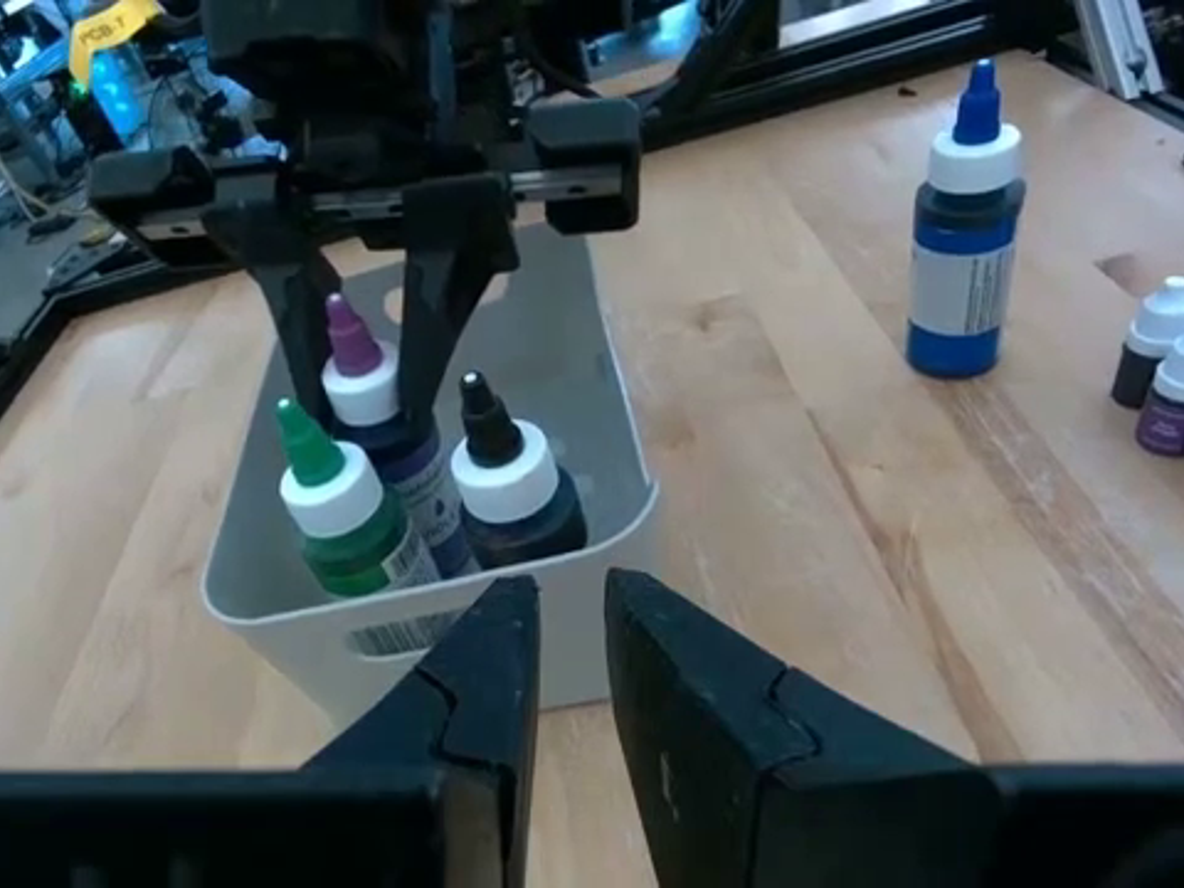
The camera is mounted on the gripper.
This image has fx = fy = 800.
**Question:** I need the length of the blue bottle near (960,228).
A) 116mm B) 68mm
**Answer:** A

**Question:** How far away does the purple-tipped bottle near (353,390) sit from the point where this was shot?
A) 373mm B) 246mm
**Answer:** B

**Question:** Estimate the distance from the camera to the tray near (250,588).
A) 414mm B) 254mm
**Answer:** B

